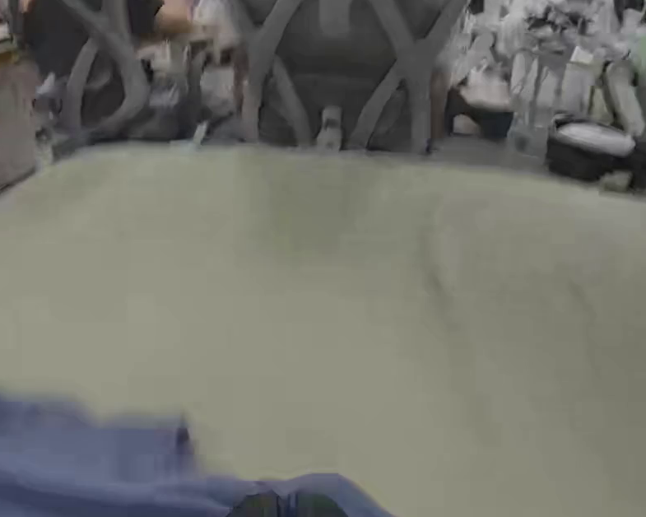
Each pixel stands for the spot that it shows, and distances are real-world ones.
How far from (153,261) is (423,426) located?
0.364 meters

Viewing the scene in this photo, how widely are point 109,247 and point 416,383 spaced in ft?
1.365

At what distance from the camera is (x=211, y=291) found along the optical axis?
48.3 centimetres

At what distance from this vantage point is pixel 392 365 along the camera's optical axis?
0.396m

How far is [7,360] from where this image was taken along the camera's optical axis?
0.353 metres

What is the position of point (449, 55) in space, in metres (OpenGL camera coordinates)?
(0.269, 0.427, -0.911)

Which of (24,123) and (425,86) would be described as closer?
(425,86)

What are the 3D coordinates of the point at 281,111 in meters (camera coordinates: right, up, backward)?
(-0.090, 0.329, -1.013)

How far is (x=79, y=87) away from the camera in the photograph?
3.751 ft

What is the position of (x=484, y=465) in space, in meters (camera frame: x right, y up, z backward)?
(0.118, -0.145, -0.302)

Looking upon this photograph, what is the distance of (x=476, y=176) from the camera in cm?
95.2

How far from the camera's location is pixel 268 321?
44.2cm

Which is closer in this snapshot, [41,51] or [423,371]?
[423,371]

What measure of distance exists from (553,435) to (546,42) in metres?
3.324

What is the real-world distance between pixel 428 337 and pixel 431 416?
10.5cm

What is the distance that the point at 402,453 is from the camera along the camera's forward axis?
0.309m

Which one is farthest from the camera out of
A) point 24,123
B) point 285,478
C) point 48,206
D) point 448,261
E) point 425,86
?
point 24,123

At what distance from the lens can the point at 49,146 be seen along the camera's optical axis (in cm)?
121.1

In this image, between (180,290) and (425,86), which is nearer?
(180,290)

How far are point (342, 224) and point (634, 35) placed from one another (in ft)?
9.101

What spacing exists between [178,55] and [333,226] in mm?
976

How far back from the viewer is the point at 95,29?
105.2cm

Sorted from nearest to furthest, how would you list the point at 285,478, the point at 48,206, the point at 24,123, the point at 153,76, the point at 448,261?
the point at 285,478 < the point at 448,261 < the point at 48,206 < the point at 153,76 < the point at 24,123
